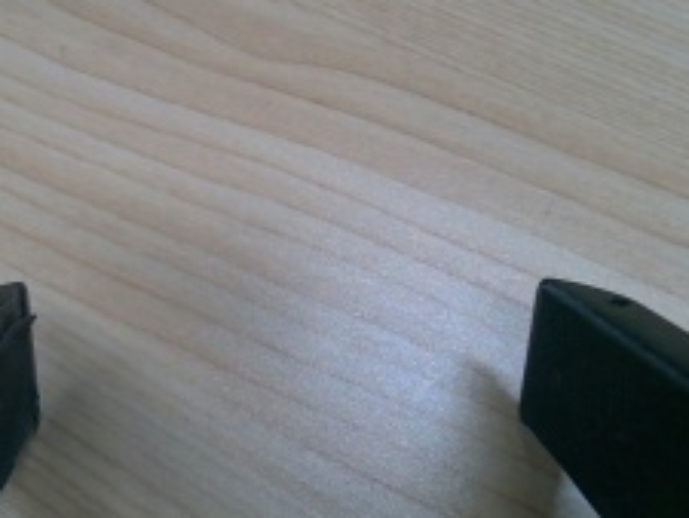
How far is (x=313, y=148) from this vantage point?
5.16 inches

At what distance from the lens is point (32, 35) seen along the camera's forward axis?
0.447 ft

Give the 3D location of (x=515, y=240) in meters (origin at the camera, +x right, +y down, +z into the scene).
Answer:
(0.030, -0.003, 0.127)

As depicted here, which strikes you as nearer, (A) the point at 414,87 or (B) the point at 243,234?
(B) the point at 243,234

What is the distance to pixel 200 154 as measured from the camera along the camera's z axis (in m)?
0.126

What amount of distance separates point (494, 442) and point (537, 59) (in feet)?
0.284

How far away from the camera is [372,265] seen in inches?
4.69

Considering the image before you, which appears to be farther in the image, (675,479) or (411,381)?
(411,381)

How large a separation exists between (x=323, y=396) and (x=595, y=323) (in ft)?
0.139

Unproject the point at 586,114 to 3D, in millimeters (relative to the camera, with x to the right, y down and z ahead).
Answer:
(48, -29, 146)

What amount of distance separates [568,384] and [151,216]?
0.239ft

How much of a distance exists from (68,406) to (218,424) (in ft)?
0.077

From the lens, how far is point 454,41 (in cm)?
15.3

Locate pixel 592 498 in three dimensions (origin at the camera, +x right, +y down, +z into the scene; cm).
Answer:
(2.8, 2.8, 8.2)

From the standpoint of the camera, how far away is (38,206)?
0.115m

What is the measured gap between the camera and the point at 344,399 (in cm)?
10.6

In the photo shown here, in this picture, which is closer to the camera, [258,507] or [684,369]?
[684,369]

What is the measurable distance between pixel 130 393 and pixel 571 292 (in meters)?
0.064

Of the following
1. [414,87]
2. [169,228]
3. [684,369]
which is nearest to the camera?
[684,369]

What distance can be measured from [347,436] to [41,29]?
0.355ft

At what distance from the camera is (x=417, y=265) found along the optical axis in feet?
0.396

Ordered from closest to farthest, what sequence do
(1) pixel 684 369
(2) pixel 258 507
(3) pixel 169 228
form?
1. (1) pixel 684 369
2. (2) pixel 258 507
3. (3) pixel 169 228

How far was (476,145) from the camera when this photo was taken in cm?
13.8
